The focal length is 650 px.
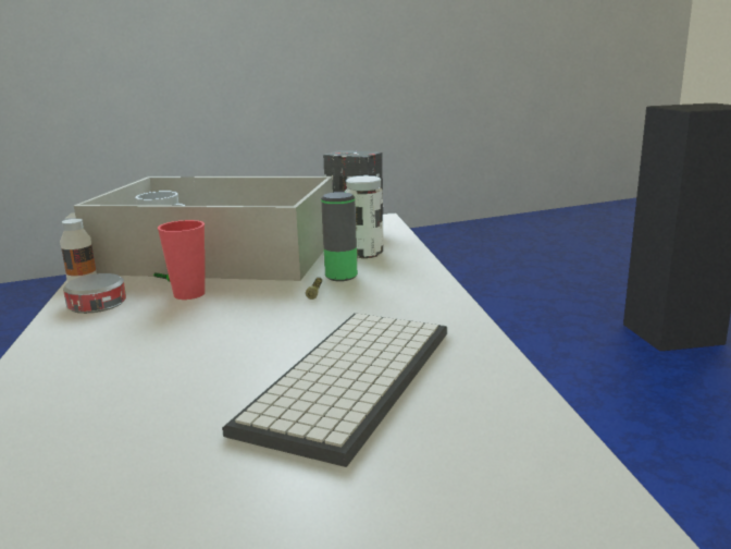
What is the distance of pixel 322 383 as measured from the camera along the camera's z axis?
0.682 meters

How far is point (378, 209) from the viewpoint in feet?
3.677

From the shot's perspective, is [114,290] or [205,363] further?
[114,290]

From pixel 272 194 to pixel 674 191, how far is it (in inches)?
79.21

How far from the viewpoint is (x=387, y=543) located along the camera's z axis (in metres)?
0.481

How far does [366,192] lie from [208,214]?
265 millimetres

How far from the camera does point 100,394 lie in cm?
70.3

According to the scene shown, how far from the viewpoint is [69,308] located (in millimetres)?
937

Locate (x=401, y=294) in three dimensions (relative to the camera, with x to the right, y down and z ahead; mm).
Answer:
(53, 30, 970)

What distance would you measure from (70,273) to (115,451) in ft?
1.773

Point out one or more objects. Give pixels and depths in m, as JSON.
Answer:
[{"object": "can", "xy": [339, 235], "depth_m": 1.005}, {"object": "bottle", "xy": [76, 249], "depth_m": 1.038}, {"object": "keyboard", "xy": [338, 389], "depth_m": 0.667}, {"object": "cup", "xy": [184, 257], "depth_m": 0.947}]

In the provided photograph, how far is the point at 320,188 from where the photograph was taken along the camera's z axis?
3.791ft

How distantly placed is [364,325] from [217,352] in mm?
186

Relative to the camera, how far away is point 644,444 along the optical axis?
2208 mm

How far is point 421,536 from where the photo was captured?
1.596 feet

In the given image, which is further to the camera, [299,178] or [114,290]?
[299,178]

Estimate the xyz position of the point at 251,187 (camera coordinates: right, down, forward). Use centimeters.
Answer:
(-22.4, -17.0, 127.3)

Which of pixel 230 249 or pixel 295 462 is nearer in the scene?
pixel 295 462
